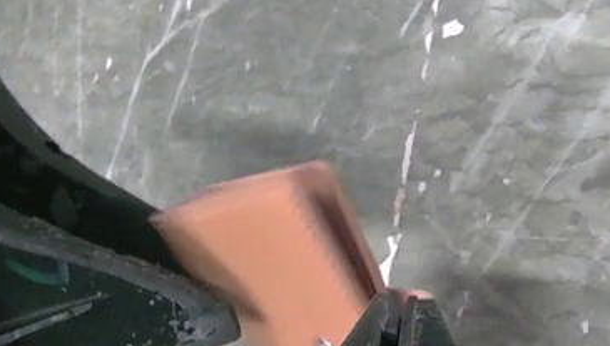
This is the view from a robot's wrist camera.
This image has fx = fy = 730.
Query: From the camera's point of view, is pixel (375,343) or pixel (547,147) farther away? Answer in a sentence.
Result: Pixel (547,147) is more distant.
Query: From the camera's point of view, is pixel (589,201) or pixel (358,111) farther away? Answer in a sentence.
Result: Pixel (358,111) is more distant.
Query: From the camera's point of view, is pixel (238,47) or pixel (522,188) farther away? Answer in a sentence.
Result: Pixel (238,47) is more distant.
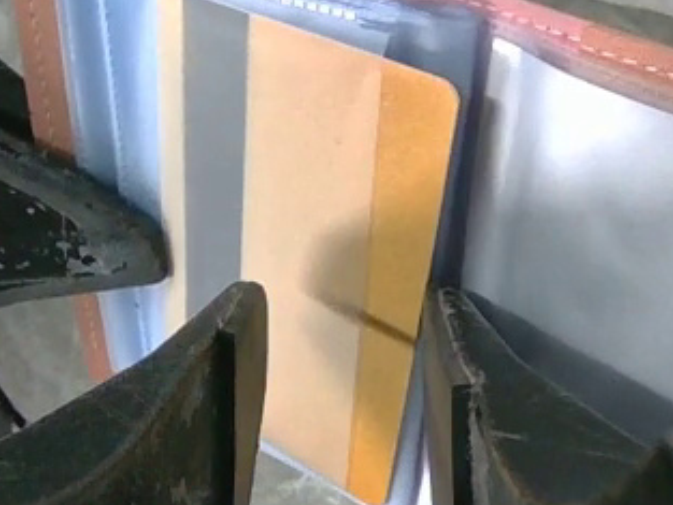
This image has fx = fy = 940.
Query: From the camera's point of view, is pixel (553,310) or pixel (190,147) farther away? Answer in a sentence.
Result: Pixel (190,147) is more distant.
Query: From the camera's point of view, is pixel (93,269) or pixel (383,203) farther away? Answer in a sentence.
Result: Pixel (93,269) is more distant.
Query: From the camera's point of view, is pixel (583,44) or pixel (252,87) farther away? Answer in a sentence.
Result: Pixel (252,87) is more distant.
